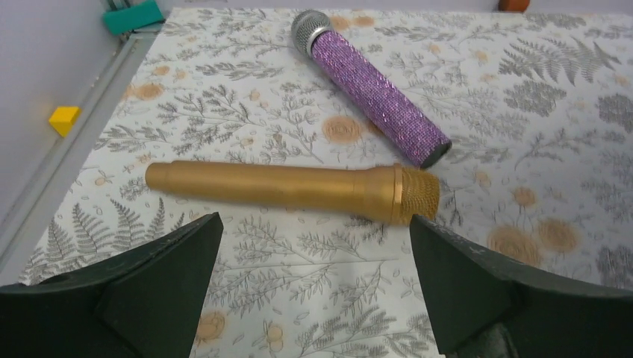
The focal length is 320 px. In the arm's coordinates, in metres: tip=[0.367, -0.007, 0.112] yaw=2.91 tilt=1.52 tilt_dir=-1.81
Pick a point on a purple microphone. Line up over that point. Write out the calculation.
Purple microphone: pixel (385, 104)
Spot straight below the gripper: (315, 293)
Offset right in the image ≈ 0.063 m
Offset up in the image ≈ 0.159 m
Image right, in the arm's axes = (cos(yaw), sin(yaw)) = (cos(2.91), sin(2.91)) = (-0.973, 0.230)
Image up, in the arm's axes = (-sin(yaw), cos(yaw)) = (-0.230, -0.973)
Move = offset right × image right + offset up × image up = 0.063 × (-0.973, 0.230) + 0.159 × (-0.230, -0.973) = (-0.098, -0.140) m
New position = tip + move = (0.367, -0.007) + (-0.098, -0.140) = (0.269, -0.147) m
Length of the move = √((-0.098)² + (-0.140)²) = 0.171 m
Already lined up (within 0.02 m)? 0.171 ≥ 0.02, so no
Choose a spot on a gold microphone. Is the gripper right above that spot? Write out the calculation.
Gold microphone: pixel (383, 193)
Spot straight below the gripper: (315, 293)
Offset right in the image ≈ 0.048 m
Offset up in the image ≈ 0.058 m
Image right, in the arm's axes = (cos(yaw), sin(yaw)) = (cos(2.91), sin(2.91)) = (-0.973, 0.230)
Image up, in the arm's axes = (-sin(yaw), cos(yaw)) = (-0.230, -0.973)
Move = offset right × image right + offset up × image up = 0.048 × (-0.973, 0.230) + 0.058 × (-0.230, -0.973) = (-0.060, -0.045) m
New position = tip + move = (0.367, -0.007) + (-0.060, -0.045) = (0.307, -0.052) m
Length of the move = √((-0.060)² + (-0.045)²) = 0.075 m
Lined up (within 0.02 m)? 0.075 ≥ 0.02, so no
